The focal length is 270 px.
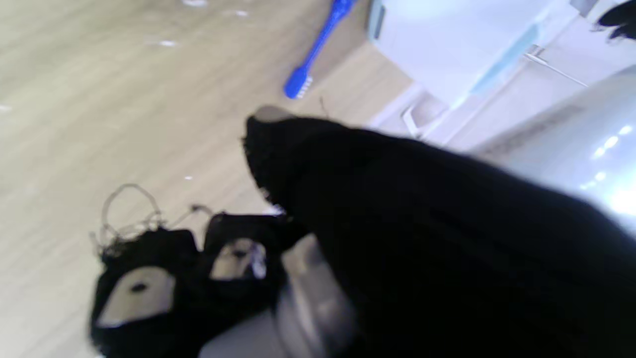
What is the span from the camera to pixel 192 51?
0.471ft

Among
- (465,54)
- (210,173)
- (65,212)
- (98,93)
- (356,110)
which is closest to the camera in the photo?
(98,93)

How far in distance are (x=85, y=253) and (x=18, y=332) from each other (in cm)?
8.9

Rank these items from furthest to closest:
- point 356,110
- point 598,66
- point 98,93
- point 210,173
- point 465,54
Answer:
1. point 598,66
2. point 356,110
3. point 210,173
4. point 465,54
5. point 98,93

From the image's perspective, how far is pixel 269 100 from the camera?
0.760ft

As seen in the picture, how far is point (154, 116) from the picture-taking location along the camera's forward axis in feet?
0.51

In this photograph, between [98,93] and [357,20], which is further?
[357,20]

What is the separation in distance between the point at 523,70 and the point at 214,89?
2.669ft

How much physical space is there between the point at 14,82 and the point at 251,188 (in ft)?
0.85

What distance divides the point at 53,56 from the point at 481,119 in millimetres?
706

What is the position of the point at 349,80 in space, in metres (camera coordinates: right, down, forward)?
(0.047, -0.123, 0.324)

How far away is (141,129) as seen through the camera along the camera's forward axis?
0.509 feet

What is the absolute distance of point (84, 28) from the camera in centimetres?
10.1

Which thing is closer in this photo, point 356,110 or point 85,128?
point 85,128

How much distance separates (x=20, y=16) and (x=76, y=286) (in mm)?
218

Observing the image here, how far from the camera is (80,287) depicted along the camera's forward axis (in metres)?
0.23

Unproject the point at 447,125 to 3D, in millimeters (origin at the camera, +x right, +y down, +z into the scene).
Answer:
(286, -119, 560)

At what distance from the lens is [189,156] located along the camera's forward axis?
8.11 inches

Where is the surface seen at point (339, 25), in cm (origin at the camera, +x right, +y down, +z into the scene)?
(2.5, -12.9, 22.2)

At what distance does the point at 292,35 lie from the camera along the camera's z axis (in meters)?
0.19

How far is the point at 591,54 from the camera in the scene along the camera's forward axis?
70.0cm

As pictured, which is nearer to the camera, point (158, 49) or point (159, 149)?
point (158, 49)

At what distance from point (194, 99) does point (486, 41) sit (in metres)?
0.20
